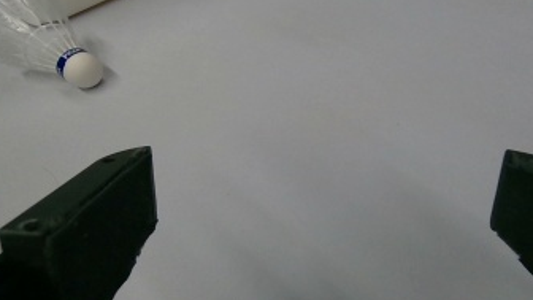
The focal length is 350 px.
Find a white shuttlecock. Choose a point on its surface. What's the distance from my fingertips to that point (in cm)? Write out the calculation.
Where the fingertips would meet: pixel (315, 158), depth ≈ 11.2 cm
White shuttlecock: pixel (26, 30), depth ≈ 23.9 cm
Forward = object depth - fingertip depth = 23.9 - 11.2 = 12.7 cm
Right of the fingertips ≈ -19.2 cm
Down from the fingertips ≈ -7.9 cm
Total distance = √(forward² + right² + down²) = √(12.7² + (-19.2)² + (-7.9)²) = 24.3 cm
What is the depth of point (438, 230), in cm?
15.4
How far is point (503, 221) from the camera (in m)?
0.08
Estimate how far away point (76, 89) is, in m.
0.25
